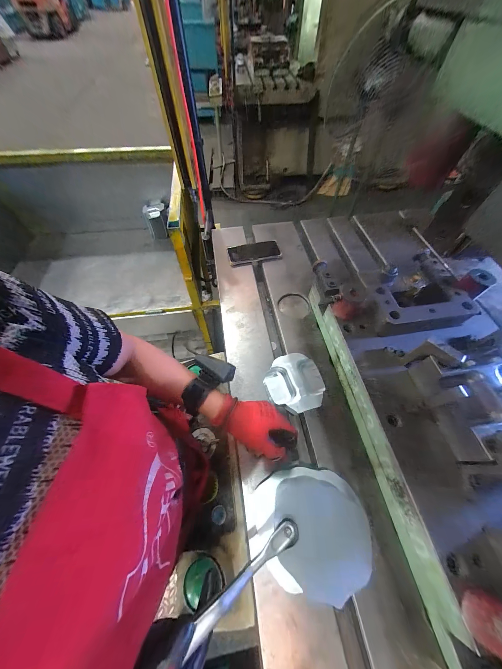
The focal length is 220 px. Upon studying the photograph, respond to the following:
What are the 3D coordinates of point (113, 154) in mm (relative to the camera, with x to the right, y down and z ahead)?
(-640, -837, 1035)

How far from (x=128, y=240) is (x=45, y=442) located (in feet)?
4.57

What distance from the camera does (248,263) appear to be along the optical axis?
26.67 inches

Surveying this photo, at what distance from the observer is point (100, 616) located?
153mm

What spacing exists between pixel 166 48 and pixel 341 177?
80.83 inches

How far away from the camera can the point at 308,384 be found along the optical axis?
0.45 metres

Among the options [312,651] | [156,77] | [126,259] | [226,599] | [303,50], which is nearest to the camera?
[226,599]

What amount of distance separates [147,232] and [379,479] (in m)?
1.43

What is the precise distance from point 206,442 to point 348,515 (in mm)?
299

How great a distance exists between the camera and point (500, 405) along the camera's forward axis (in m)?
0.32

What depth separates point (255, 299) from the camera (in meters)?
0.60

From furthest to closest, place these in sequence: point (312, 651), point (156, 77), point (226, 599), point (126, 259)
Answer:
point (126, 259) > point (156, 77) > point (312, 651) > point (226, 599)

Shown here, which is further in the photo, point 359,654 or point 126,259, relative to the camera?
point 126,259

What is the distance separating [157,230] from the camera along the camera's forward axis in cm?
122.4

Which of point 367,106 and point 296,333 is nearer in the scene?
point 296,333

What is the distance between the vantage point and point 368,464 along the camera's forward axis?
1.334 ft

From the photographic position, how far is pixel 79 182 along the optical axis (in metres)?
1.15

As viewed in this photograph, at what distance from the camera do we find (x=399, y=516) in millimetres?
348

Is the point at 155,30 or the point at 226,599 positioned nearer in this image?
the point at 226,599

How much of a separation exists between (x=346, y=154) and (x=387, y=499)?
2459 mm

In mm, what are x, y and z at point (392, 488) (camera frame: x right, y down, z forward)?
(226, 246, 356)

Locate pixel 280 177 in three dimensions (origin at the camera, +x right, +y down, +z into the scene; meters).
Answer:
(0.312, -1.638, 2.326)

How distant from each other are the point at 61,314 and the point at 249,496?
394 millimetres
